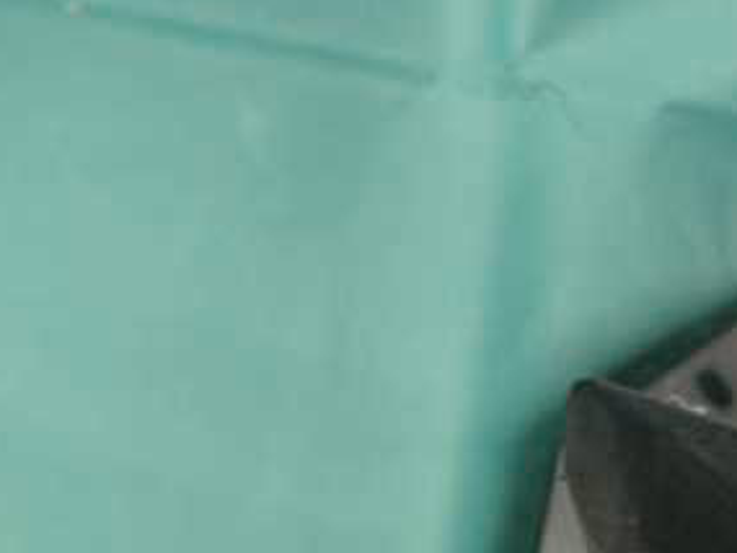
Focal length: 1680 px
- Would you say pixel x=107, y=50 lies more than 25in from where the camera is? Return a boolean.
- false
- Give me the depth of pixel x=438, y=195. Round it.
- 0.45m
